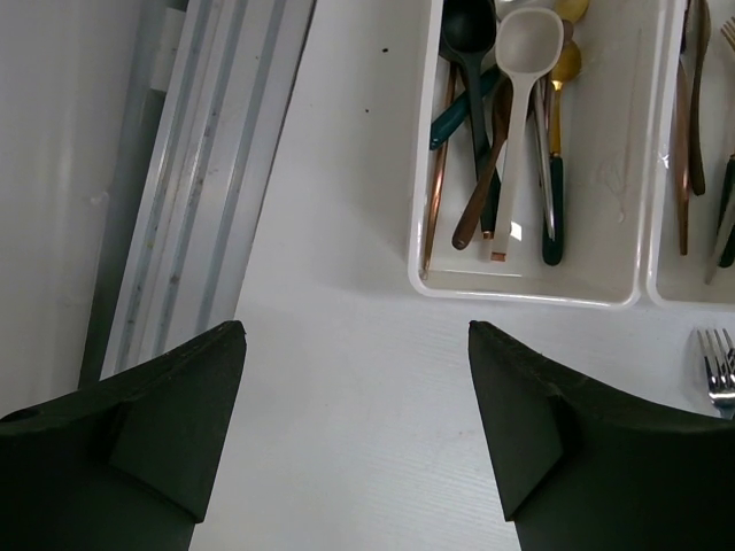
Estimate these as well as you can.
Q: how far is the white spoon near (530,43) off the gripper centerline, left or right? In cm, please. A rough figure will do.
A: right 12
Q: The white spoon near (530,43): how far in front of the fingers, along the direction the hand points? In cm, please. A rough figure will do.
A: 25
